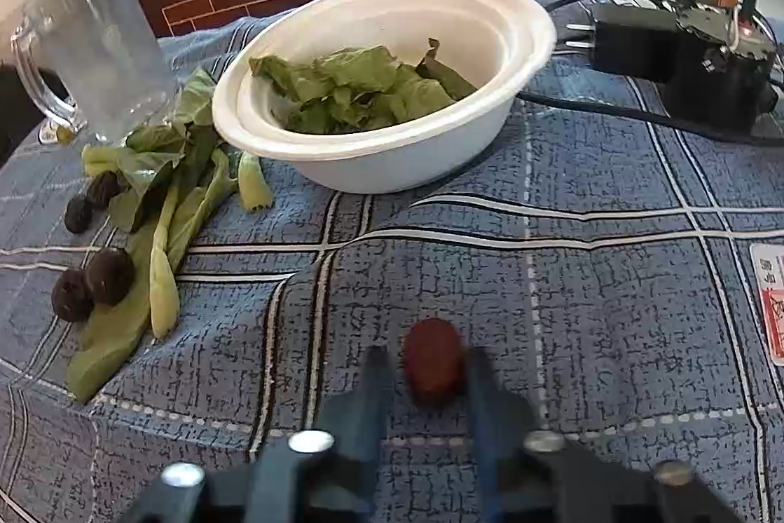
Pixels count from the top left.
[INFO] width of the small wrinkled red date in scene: 1.8cm
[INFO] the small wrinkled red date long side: 2.6cm
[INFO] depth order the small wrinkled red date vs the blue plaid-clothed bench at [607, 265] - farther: the blue plaid-clothed bench
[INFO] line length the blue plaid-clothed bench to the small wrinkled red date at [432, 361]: 7.1cm
